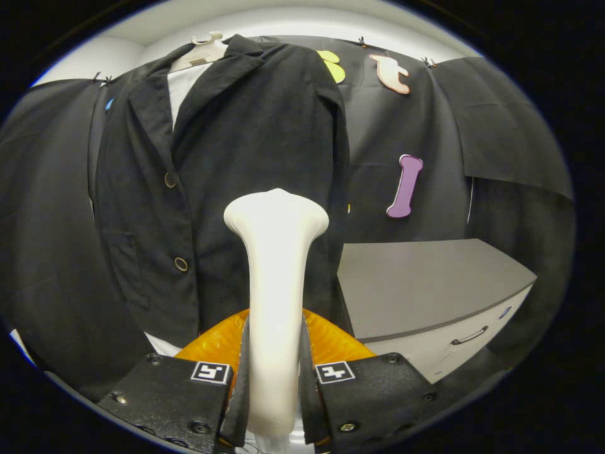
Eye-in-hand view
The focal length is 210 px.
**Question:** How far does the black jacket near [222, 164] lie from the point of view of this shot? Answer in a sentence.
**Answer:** I'd estimate 9.1 in.

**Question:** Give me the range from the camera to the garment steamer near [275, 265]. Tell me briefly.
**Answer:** Looks like 4.8 in.

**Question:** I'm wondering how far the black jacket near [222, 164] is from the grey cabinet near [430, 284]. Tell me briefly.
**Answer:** Straight line: 15.9 in.

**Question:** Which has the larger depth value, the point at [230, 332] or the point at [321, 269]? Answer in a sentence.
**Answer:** The point at [321, 269] is more distant.

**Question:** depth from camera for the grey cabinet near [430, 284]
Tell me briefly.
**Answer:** Maybe 12.4 in.

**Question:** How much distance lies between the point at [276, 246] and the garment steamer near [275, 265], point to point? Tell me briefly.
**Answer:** Somewhere around 0.5 in.

